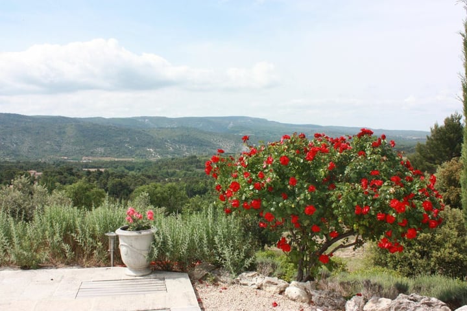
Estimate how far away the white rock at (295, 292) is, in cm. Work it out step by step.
Edge pixels: (284, 292), (310, 298)
Physical size ≈ 34.0 cm
Apparent size = √((310 - 284)² + (298 - 292)²) = 27 px
Focal length ≈ 360 px
Depth = focal length × physical size / apparent size = 360 × 34.0 / 27 = 453.3 cm
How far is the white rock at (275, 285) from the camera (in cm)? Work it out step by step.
Edge pixels: (264, 278), (288, 286)
Physical size ≈ 33.7 cm
Apparent size = √((288 - 264)² + (286 - 278)²) = 25 px
Depth = focal length × physical size / apparent size = 360 × 33.7 / 25 = 485.3 cm
